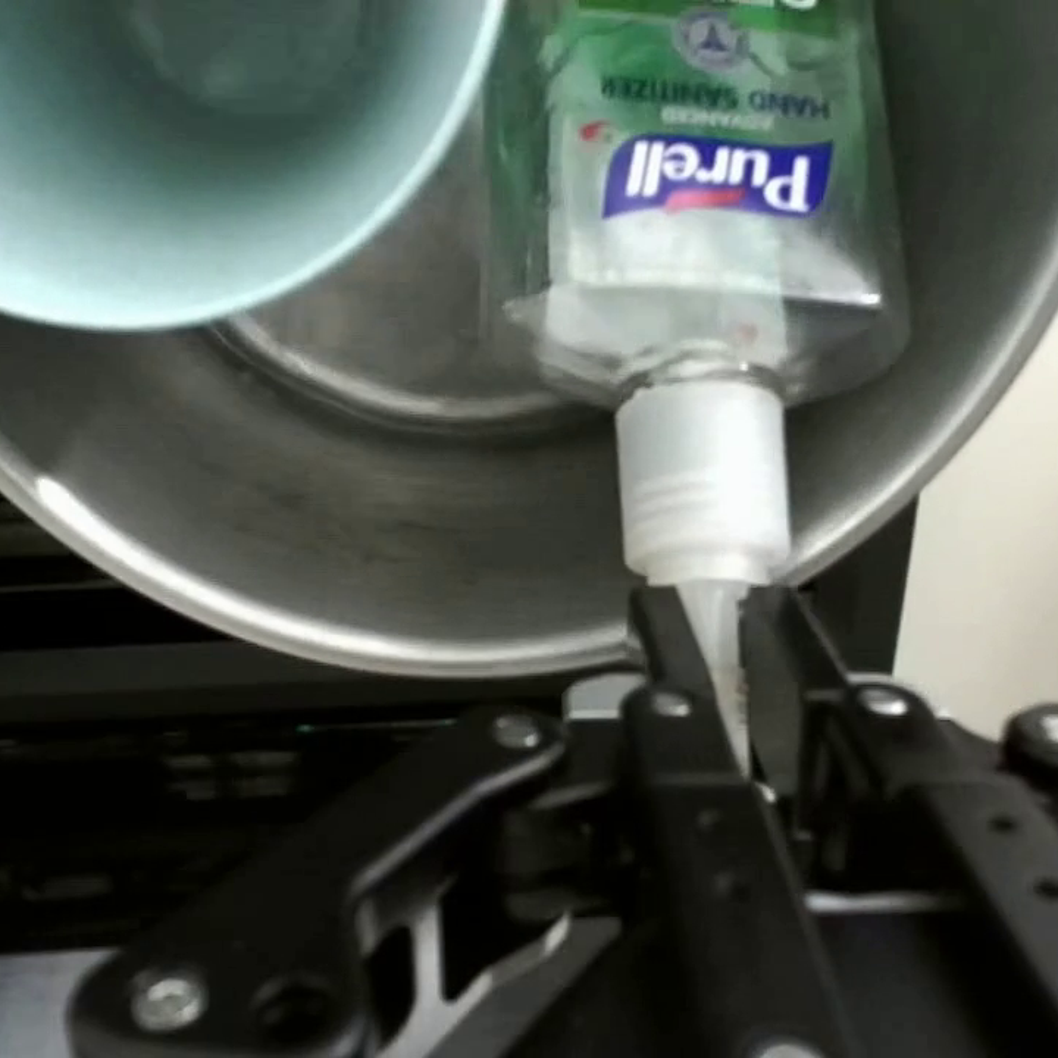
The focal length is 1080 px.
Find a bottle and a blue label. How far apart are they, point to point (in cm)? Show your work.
Bottle: at (695, 232), depth ≈ 18.2 cm
Blue label: at (675, 174), depth ≈ 18.2 cm
Gap across the image ≈ 1.1 cm
Depth gap = 18.2 - 18.2 = 0.0 cm
Straight-line distance = √(gap across the image² + depth gap²) = √(1.1² + 0.0²) = 1.1 cm
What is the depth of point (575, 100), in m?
0.181
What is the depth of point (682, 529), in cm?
18.1
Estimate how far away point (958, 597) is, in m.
0.340
